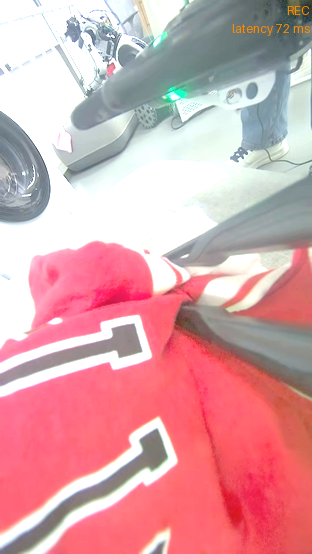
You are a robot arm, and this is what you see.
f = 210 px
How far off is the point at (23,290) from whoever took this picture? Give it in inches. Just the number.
14.0
